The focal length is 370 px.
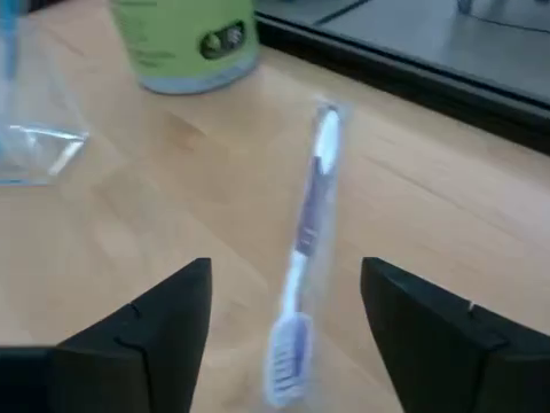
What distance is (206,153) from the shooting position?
0.749 feet

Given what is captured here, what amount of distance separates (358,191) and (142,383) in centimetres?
15.8

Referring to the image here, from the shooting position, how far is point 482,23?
2.160 m

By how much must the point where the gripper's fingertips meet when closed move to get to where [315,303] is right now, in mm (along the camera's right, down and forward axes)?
(13, 21, 43)

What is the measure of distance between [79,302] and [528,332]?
0.166 meters

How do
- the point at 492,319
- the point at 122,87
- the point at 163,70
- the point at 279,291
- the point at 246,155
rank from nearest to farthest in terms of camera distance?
the point at 492,319 → the point at 279,291 → the point at 246,155 → the point at 163,70 → the point at 122,87

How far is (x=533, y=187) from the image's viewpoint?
0.189 m

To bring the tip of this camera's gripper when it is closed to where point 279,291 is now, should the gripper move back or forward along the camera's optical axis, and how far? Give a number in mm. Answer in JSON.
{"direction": "forward", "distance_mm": 50}

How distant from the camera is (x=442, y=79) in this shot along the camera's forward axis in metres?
0.230

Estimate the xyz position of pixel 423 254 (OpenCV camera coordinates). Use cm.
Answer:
(6.5, 2.1, 16.7)

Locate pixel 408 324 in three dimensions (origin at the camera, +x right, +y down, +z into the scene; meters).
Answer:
(0.029, 0.025, 0.081)

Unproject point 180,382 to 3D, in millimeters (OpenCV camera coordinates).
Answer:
(-20, 36, 75)

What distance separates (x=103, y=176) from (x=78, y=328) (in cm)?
10.1

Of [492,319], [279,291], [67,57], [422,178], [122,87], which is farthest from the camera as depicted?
[67,57]

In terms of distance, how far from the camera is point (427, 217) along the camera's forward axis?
0.181m

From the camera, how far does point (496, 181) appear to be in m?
0.193

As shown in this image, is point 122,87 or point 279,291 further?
point 122,87

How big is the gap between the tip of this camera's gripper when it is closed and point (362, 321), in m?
0.056

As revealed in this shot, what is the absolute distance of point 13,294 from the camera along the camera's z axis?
0.551 feet

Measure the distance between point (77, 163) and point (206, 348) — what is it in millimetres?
158

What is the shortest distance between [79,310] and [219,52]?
189 millimetres

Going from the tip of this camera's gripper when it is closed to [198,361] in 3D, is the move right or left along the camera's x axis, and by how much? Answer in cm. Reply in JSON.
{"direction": "left", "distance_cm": 2.2}

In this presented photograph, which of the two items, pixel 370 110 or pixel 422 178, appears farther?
pixel 370 110

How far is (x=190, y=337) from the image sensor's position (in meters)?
0.081

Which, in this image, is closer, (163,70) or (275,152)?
(275,152)

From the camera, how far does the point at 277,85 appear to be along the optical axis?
27.4 cm

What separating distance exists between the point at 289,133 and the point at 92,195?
0.410ft
